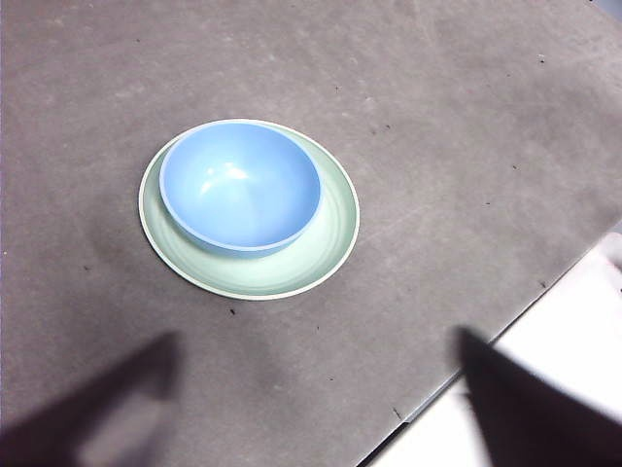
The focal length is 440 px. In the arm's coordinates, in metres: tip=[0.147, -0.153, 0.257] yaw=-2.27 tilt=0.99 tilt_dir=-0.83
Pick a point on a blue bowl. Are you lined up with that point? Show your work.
Blue bowl: at (240, 187)
Spot straight below the gripper: below the image
Gap right in the image ≈ -0.034 m
Gap up in the image ≈ 0.241 m
Image right, in the arm's axes = (cos(yaw), sin(yaw)) = (cos(-2.27), sin(-2.27)) = (-0.644, -0.765)
Image up, in the arm's axes = (-sin(yaw), cos(yaw)) = (0.765, -0.644)
Move = gap right × image right + gap up × image up = -0.034 × (-0.644, -0.765) + 0.241 × (0.765, -0.644) = (0.206, -0.129) m
Goal = tip + move = (0.147, -0.153) + (0.206, -0.129) = (0.353, -0.282) m
Distance to move = √(0.206² + (-0.129)²) = 0.243 m
Lined up (within 0.02 m)? 0.243 ≥ 0.02, so no
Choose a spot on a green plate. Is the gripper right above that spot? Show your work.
Green plate: at (282, 274)
Spot straight below the gripper: below the image
Gap right in the image ≈ 0.013 m
Gap up in the image ≈ 0.153 m
Image right, in the arm's axes = (cos(yaw), sin(yaw)) = (cos(-2.27), sin(-2.27)) = (-0.644, -0.765)
Image up, in the arm's axes = (-sin(yaw), cos(yaw)) = (0.765, -0.644)
Move = gap right × image right + gap up × image up = 0.013 × (-0.644, -0.765) + 0.153 × (0.765, -0.644) = (0.109, -0.108) m
Goal = tip + move = (0.147, -0.153) + (0.109, -0.108) = (0.256, -0.261) m
Distance to move = √(0.109² + (-0.108)²) = 0.153 m
Lined up (within 0.02 m)? 0.153 ≥ 0.02, so no
